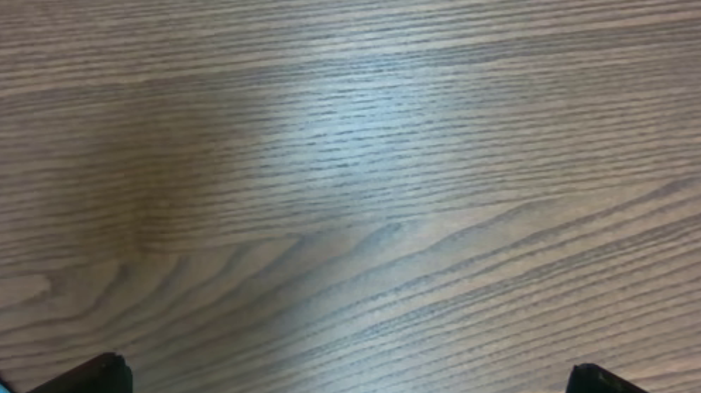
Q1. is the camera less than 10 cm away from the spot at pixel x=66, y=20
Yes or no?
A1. No

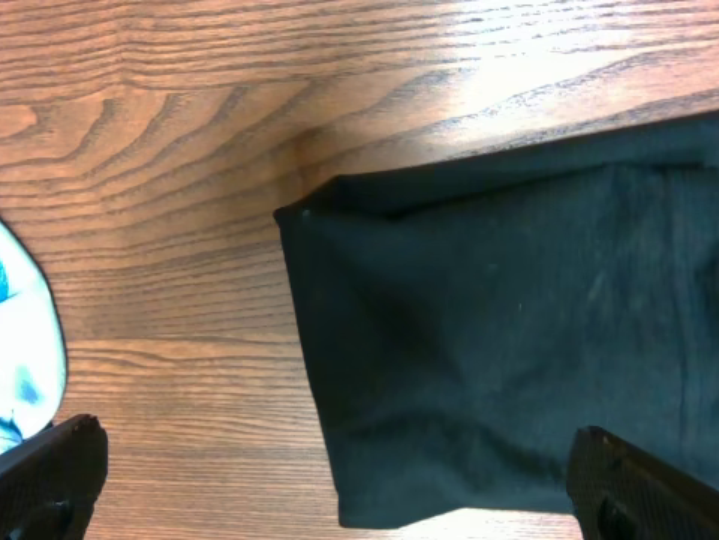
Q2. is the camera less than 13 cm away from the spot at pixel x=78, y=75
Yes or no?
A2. No

